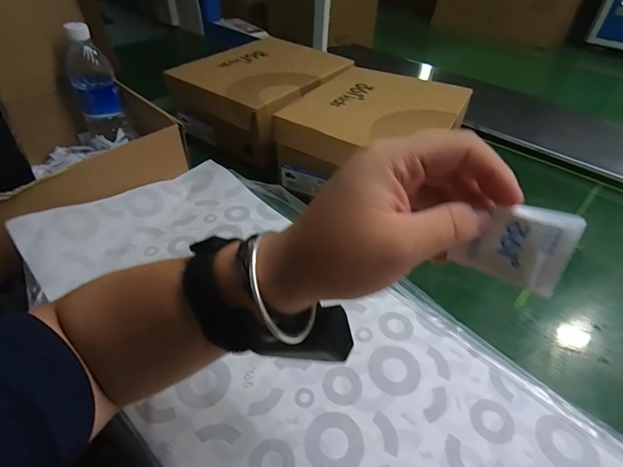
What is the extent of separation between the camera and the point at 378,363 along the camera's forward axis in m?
0.355

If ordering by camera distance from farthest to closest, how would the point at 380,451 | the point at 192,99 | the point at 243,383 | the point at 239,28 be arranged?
the point at 239,28, the point at 192,99, the point at 243,383, the point at 380,451

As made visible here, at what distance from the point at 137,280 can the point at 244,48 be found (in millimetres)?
718

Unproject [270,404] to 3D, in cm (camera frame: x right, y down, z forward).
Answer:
(-3.6, 15.3, 32.4)

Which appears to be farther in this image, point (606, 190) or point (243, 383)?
point (606, 190)

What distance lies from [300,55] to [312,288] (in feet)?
2.302

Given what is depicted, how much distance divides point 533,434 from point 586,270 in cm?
32.1

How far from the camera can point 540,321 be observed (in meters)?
0.459

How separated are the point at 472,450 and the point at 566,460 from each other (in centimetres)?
7.4

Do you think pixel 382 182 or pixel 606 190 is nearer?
pixel 382 182

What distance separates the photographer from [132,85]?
1311mm

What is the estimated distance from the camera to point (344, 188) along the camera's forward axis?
0.520 ft

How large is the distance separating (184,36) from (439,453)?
4.699 feet

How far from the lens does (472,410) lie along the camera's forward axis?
32.2cm

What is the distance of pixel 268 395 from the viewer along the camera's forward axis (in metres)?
0.329

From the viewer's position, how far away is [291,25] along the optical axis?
2.207m

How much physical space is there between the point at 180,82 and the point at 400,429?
0.672 metres

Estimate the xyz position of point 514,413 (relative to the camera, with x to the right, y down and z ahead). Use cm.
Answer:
(17.9, 15.9, 32.1)

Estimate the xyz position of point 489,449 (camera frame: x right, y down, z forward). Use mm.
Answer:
(148, 179, 301)

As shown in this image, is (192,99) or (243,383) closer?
(243,383)

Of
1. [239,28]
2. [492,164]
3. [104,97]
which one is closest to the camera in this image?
[492,164]

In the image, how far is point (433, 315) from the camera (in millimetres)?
404

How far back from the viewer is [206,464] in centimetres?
28.6
